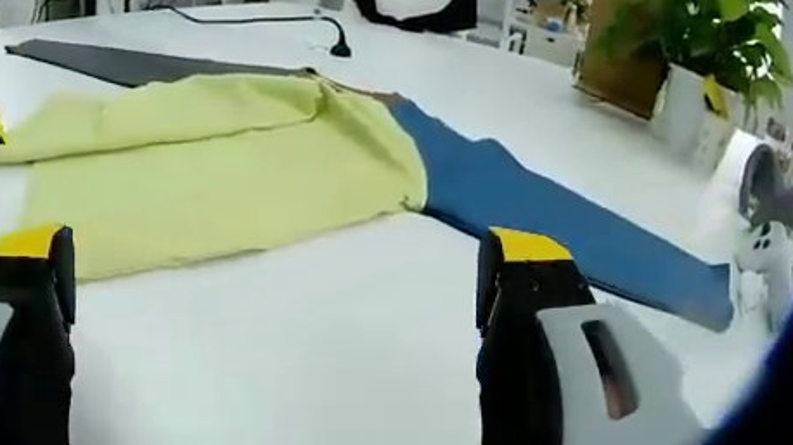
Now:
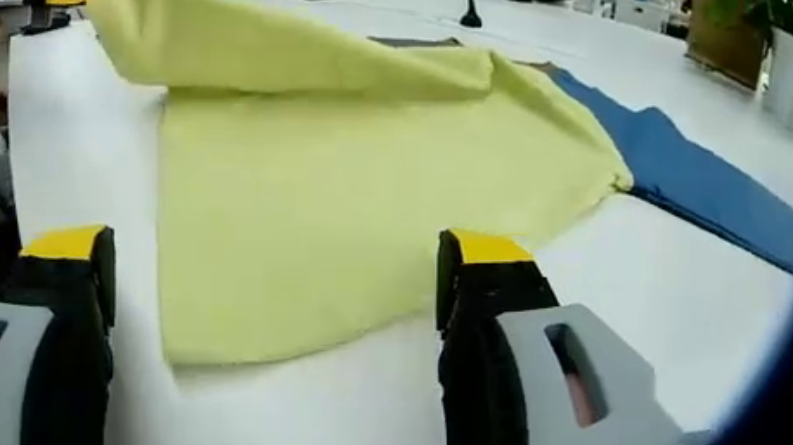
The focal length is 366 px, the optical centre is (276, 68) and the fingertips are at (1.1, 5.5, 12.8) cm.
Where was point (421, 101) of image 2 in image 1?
[253, 123]
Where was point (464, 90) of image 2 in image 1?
[291, 116]
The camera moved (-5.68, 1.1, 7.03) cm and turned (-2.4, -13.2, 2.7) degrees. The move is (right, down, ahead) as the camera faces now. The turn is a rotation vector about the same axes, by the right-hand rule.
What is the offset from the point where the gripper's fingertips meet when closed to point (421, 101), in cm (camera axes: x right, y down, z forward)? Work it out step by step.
In image 1: (253, 123)
Lens distortion: too large to triangulate
Depth by eye ≈ 25.6 cm
Right of the camera ≈ 10.7 cm
Down from the camera ≈ 2.5 cm
Offset = (right, down, depth) - fingertips = (10.7, 2.5, 25.6) - (1.1, 5.5, 12.8) = (9.6, -3.0, 12.8) cm
Would the fingertips close on that exact spot? no
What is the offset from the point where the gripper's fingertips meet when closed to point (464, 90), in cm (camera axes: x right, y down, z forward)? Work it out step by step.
In image 1: (291, 116)
Lens distortion: too large to triangulate
Depth by eye ≈ 25.5 cm
Right of the camera ≈ 14.5 cm
Down from the camera ≈ 1.7 cm
Offset = (right, down, depth) - fingertips = (14.5, 1.7, 25.5) - (1.1, 5.5, 12.8) = (13.4, -3.8, 12.7) cm
Would the fingertips close on that exact spot? no
